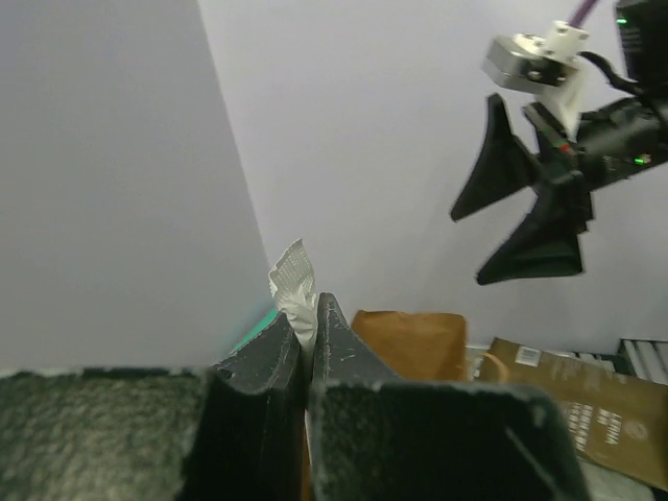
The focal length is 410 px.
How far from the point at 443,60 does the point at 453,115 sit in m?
0.085

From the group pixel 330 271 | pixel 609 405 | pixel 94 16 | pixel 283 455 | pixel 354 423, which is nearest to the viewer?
pixel 354 423

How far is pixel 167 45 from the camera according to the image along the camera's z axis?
0.642m

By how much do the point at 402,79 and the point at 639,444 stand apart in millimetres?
636

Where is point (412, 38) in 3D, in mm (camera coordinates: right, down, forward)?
(121, -325, 613)

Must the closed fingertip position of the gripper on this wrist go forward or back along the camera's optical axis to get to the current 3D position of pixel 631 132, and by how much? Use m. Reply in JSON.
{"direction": "forward", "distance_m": 0.138}

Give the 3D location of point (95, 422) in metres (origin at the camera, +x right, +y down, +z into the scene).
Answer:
(-0.019, 0.013, 0.032)

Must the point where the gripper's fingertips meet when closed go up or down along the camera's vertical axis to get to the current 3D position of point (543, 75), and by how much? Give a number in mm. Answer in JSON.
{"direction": "up", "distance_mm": 133}

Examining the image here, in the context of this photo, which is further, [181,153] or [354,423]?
[181,153]

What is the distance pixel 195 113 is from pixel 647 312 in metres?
0.863

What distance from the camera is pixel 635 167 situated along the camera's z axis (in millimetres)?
297

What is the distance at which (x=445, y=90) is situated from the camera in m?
0.635

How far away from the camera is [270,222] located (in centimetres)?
88.1

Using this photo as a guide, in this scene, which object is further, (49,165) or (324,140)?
(324,140)

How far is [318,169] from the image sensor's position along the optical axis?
77.9cm

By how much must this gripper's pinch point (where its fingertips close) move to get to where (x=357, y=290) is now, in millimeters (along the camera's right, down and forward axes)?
(60, 65, 747)

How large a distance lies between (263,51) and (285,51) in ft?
0.136

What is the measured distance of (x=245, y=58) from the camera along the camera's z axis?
28.15 inches

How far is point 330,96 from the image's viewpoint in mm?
700

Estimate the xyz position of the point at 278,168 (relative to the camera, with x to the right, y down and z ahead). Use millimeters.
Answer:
(-107, -167, 807)

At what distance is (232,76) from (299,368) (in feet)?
2.489

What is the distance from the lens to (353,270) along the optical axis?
0.873 m

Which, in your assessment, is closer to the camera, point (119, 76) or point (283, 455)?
point (283, 455)

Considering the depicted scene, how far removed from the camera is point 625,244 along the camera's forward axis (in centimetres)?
66.4

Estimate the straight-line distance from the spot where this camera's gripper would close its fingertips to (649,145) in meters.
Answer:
0.286

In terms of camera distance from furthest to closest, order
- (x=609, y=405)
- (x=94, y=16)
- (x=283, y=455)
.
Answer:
(x=609, y=405) → (x=94, y=16) → (x=283, y=455)

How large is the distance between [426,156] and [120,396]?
2.331 feet
